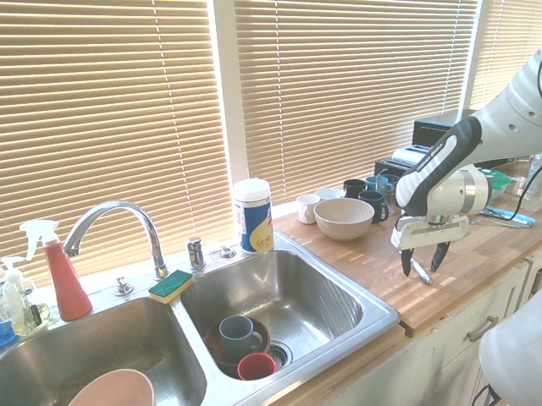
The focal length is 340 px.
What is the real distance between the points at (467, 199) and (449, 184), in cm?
4.5
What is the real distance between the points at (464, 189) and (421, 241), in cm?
20.9
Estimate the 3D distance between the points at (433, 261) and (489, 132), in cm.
48.9
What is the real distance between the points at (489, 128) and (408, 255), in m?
0.416
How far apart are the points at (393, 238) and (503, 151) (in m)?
0.358
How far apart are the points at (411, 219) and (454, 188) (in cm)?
16.5
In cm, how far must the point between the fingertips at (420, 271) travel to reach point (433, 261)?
4.5
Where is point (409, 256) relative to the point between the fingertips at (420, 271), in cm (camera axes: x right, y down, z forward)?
-5.0, -4.9, -5.1
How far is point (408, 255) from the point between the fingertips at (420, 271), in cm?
9.3
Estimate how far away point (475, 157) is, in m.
0.534
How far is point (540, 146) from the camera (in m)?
0.483
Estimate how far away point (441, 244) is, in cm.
86.2
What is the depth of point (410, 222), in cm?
79.2
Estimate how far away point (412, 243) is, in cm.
81.8
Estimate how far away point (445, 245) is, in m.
0.863
